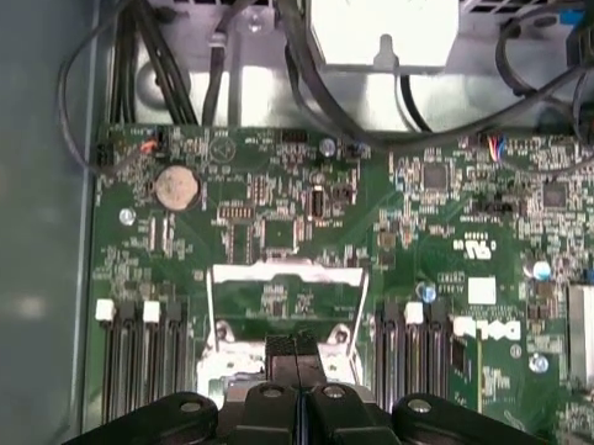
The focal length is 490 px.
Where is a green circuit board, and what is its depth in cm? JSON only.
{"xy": [274, 229], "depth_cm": 23.2}
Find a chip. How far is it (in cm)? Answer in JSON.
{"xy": [435, 173], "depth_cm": 23.5}
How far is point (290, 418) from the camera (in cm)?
9.3
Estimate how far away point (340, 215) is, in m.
0.233
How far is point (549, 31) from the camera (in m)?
0.257
